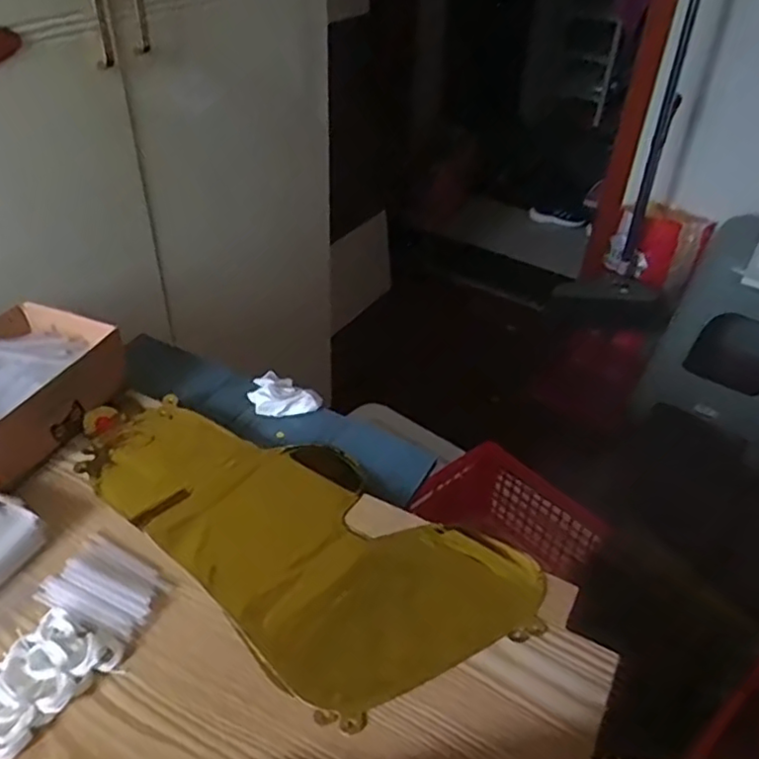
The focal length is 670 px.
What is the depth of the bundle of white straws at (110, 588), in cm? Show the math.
Edges: (48, 576), (139, 628)
Physical size ≈ 8.1 cm
Size in the image = √((139 - 48)² + (628 - 576)²) = 105 px
Distance from the camera = focal length · physical size / size in the image = 670 · 8.1 / 105 = 51.7 cm
